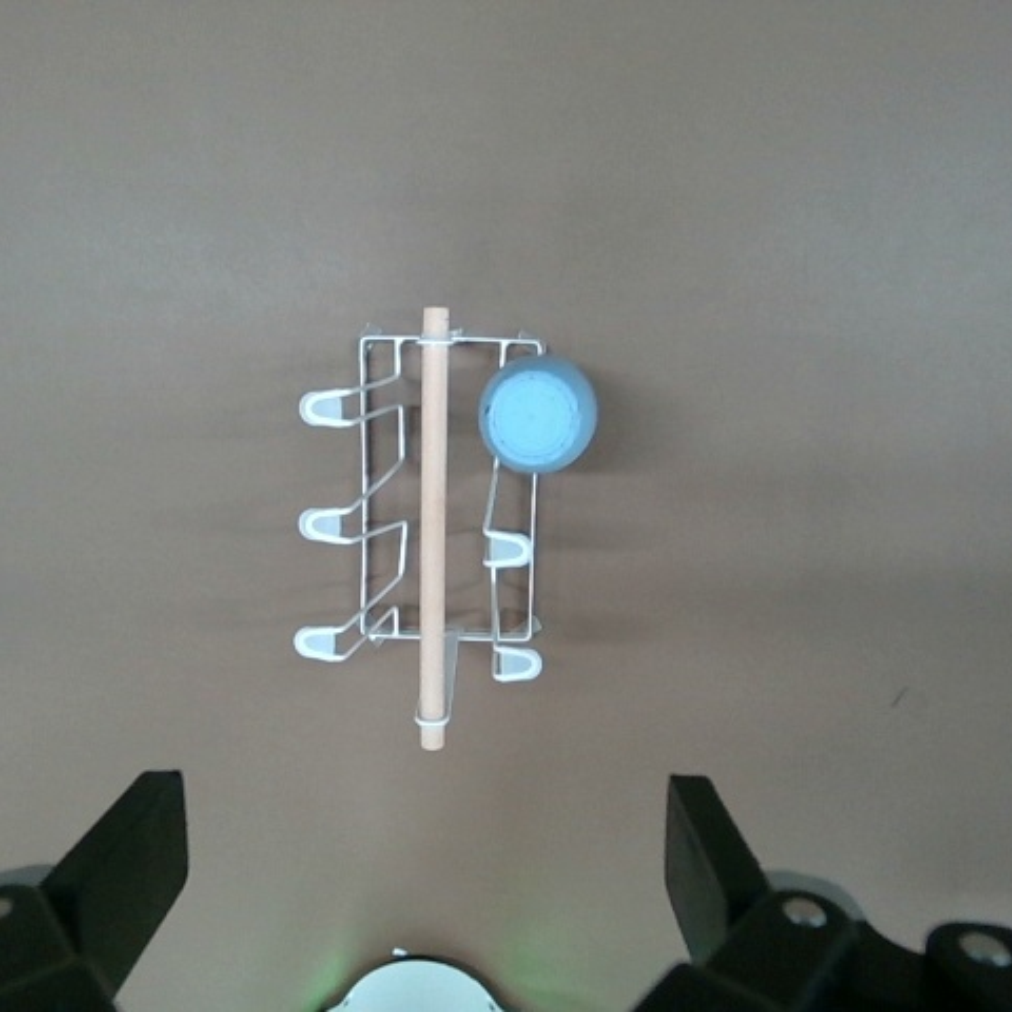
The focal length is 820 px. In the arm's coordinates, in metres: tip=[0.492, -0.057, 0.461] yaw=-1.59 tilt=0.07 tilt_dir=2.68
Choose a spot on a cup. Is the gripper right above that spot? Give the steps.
Cup: pixel (538, 414)
Going straight down, the gripper lands at: (482, 502)
Error right in the picture ≈ 0.037 m
Error up in the picture ≈ 0.071 m
Picture right, in the arm's axes = (cos(yaw), sin(yaw)) = (cos(-1.59), sin(-1.59)) = (-0.019, -1.000)
Picture up, in the arm's axes = (-sin(yaw), cos(yaw)) = (1.000, -0.019)
Move = error right * picture right + error up * picture up = 0.037 * (-0.019, -1.000) + 0.071 * (1.000, -0.019) = (0.070, -0.038) m
New position = tip + move = (0.492, -0.057) + (0.070, -0.038) = (0.562, -0.095) m
Length of the move = sqrt(0.070^2 + (-0.038)^2) = 0.080 m
Lined up (within 0.02 m)? 0.080 >= 0.02, so no
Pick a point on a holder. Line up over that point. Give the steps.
Holder: pixel (429, 519)
Going straight down, the gripper lands at: (482, 502)
Error right in the picture ≈ -0.024 m
Error up in the picture ≈ 0.015 m, ignoring height (the point only appears below the landing spot because of the viewpoint)
Picture right, in the arm's axes = (cos(yaw), sin(yaw)) = (cos(-1.59), sin(-1.59)) = (-0.019, -1.000)
Picture up, in the arm's axes = (-sin(yaw), cos(yaw)) = (1.000, -0.019)
Move = error right * picture right + error up * picture up = -0.024 * (-0.019, -1.000) + 0.015 * (1.000, -0.019) = (0.015, 0.024) m
New position = tip + move = (0.492, -0.057) + (0.015, 0.024) = (0.507, -0.033) m
Length of the move = sqrt(0.015^2 + 0.024^2) = 0.028 m
Lined up to begin with (within 0.02 m)? 0.028 >= 0.02, so no
